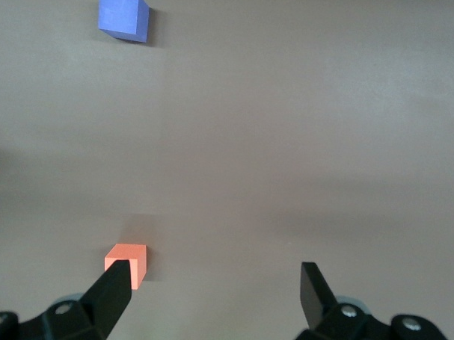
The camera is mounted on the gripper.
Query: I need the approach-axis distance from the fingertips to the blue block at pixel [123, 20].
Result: ~322 mm
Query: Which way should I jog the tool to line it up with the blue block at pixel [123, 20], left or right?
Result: left
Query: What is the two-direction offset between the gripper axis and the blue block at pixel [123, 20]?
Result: 166 mm to the left, 248 mm up
